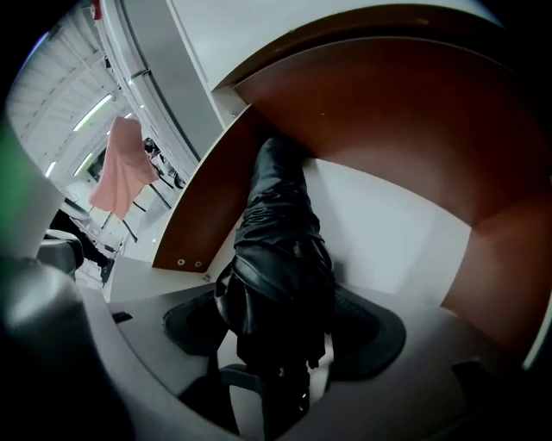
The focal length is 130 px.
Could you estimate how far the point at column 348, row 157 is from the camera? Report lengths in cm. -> 14 centimetres
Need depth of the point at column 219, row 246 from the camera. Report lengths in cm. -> 22 centimetres
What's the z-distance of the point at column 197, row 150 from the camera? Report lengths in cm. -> 39 centimetres
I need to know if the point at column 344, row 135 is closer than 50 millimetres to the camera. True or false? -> false
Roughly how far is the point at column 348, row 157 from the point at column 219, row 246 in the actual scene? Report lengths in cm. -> 24 centimetres
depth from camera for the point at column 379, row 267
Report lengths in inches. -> 4 inches
